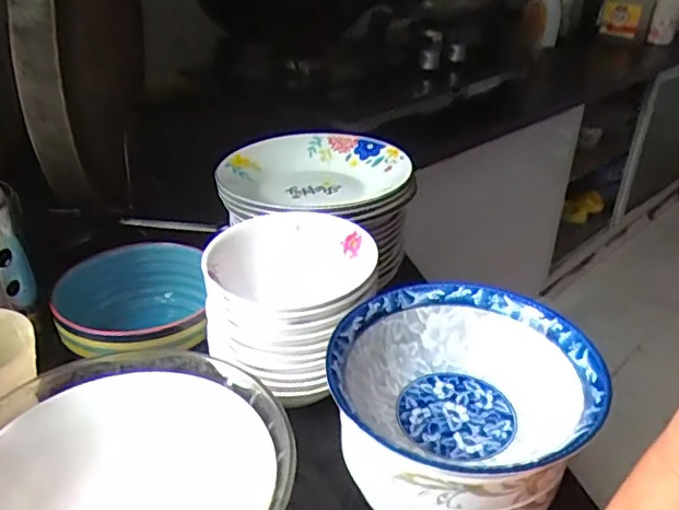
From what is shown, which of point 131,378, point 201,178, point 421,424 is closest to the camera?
point 421,424

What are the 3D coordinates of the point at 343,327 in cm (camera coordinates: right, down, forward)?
(0.3, 5.1, 43.1)

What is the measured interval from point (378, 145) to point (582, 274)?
149.8cm

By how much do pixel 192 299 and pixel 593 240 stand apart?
5.627 ft

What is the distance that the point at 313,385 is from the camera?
47.8 cm

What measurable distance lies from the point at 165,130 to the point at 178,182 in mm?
190

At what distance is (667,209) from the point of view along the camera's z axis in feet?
7.795

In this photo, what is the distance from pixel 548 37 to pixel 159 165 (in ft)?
3.965

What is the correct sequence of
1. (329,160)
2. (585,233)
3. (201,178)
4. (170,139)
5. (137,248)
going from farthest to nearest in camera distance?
(585,233)
(201,178)
(170,139)
(329,160)
(137,248)

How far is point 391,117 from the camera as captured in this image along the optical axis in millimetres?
1071

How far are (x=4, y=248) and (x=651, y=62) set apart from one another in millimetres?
2008

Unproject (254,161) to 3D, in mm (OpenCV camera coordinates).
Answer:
(-93, -102, 675)

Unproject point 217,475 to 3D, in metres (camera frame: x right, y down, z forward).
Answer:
(-0.085, 0.152, 0.427)

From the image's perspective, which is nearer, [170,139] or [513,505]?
[513,505]

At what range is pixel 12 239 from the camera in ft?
1.591

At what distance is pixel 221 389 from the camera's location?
18.02 inches

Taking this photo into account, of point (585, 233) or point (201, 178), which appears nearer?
point (201, 178)

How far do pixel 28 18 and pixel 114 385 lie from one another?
0.319m

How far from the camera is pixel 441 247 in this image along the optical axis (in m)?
1.312

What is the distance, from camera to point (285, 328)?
44.6 centimetres

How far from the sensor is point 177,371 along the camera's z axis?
468 millimetres

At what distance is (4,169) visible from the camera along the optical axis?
0.761 metres

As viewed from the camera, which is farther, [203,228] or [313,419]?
[203,228]
